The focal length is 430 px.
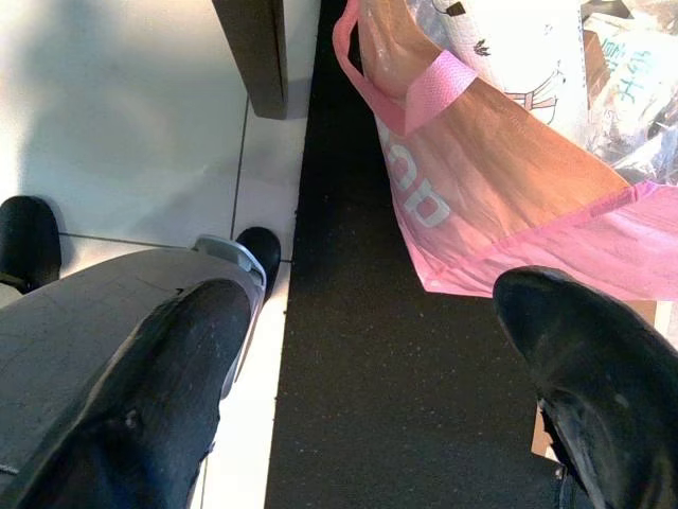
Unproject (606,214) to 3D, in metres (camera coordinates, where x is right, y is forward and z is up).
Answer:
(0.137, 0.218, 0.018)

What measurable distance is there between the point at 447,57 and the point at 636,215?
12.2cm

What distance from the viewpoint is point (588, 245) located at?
0.250 meters

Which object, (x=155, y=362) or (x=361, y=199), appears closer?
(x=155, y=362)

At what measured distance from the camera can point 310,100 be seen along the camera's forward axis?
1.974 feet

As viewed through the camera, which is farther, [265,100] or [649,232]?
[265,100]

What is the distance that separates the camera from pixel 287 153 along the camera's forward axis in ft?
1.944

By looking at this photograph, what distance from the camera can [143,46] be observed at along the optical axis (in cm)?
57.7

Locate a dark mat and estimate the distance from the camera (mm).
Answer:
(360, 318), 595 mm

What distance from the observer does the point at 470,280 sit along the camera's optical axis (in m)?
0.431

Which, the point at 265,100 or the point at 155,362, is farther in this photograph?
the point at 265,100

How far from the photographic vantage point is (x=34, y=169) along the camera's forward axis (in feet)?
1.868

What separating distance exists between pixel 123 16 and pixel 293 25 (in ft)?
0.749

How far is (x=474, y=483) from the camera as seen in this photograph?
1.970 ft

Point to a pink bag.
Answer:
(498, 159)

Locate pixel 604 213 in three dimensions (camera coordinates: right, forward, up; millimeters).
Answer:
(136, 218, 18)

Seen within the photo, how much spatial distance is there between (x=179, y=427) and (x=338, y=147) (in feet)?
1.827

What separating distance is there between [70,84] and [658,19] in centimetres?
65.7

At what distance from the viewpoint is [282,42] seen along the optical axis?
0.370m
